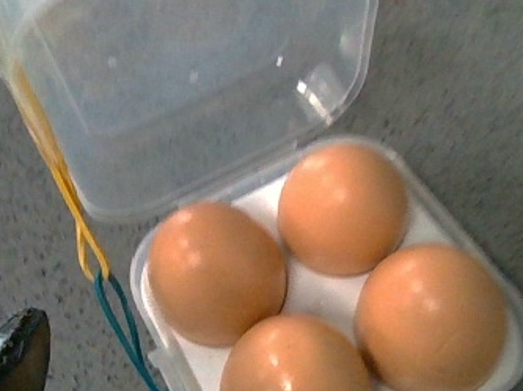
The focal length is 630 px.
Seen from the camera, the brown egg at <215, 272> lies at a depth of eighteen centimetres.
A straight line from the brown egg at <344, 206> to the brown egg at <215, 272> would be four centimetres long.
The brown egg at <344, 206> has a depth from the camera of nineteen centimetres.
